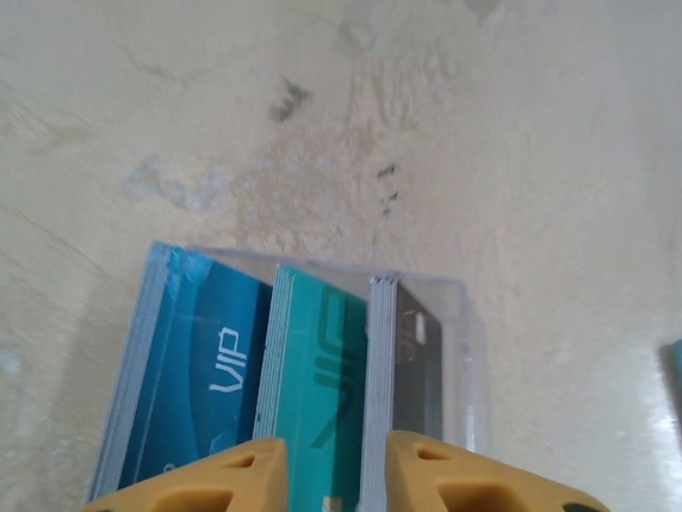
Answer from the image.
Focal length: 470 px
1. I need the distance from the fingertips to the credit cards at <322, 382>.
approx. 6.2 cm
